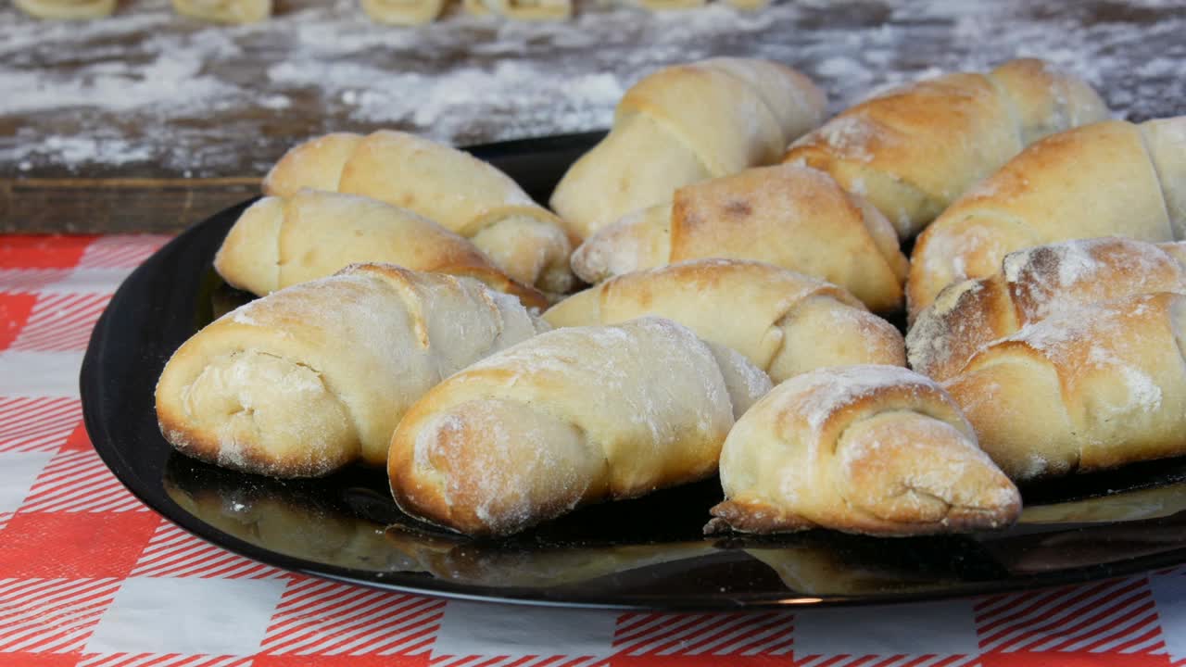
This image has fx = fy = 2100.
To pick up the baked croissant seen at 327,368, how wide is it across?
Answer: 4.1 cm
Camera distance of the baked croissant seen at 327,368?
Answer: 44.0 cm
